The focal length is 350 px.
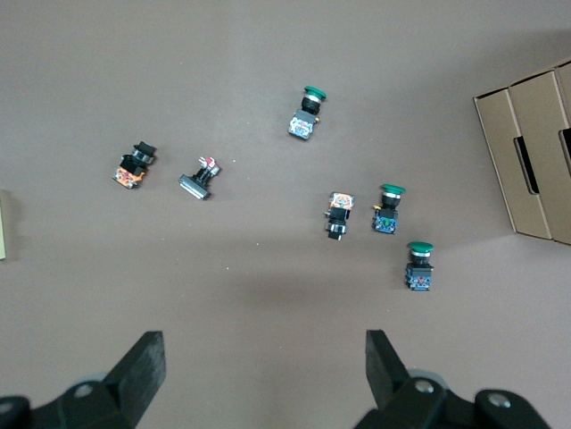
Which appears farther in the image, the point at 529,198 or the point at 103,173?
the point at 103,173

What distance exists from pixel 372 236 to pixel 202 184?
0.976 ft

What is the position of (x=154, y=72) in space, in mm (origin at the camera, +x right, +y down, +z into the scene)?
(-217, -233, 559)

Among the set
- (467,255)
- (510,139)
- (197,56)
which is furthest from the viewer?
(467,255)

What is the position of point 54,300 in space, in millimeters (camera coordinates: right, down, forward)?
(-410, 149, 602)

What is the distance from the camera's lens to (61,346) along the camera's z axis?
2.008 ft

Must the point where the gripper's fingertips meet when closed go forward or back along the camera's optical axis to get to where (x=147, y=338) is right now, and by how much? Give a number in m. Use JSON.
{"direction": "back", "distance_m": 0.021}

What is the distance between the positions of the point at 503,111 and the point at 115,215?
2.091 ft

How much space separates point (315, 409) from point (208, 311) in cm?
26.7

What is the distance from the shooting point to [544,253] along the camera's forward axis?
0.596m

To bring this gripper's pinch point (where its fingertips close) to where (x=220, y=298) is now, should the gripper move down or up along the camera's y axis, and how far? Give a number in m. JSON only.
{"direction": "down", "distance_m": 0.083}

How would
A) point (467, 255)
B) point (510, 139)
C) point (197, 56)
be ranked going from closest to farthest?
point (510, 139) → point (197, 56) → point (467, 255)

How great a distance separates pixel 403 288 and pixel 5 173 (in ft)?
2.312

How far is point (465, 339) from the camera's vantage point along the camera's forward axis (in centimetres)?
61.2

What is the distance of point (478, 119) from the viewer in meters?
0.569

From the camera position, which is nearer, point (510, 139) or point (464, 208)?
point (510, 139)

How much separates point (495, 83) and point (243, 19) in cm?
42.5

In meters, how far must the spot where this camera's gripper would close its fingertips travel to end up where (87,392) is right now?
0.078

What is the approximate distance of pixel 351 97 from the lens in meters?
0.565

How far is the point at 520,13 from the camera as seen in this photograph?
55.1cm

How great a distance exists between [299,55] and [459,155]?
0.312m

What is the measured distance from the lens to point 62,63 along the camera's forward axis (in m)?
0.556

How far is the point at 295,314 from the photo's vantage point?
60.6 cm

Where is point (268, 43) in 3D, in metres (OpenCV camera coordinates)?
(-0.032, -0.278, 0.554)

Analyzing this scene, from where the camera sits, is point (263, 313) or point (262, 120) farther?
point (263, 313)

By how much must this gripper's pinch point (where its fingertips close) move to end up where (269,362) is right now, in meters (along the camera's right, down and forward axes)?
(-0.021, 0.202, 0.453)

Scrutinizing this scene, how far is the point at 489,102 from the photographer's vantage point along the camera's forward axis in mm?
531
